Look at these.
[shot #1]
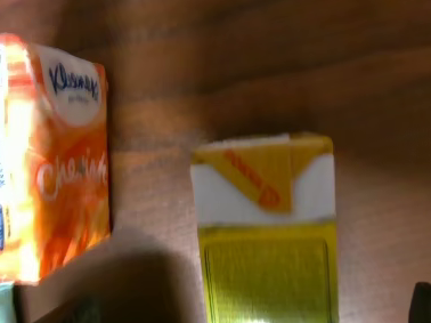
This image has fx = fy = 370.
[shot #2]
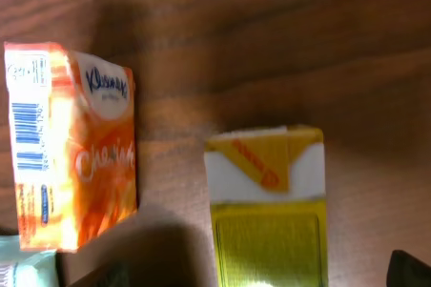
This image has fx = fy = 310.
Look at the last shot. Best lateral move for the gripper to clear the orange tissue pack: right.
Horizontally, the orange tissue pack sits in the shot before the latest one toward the left.
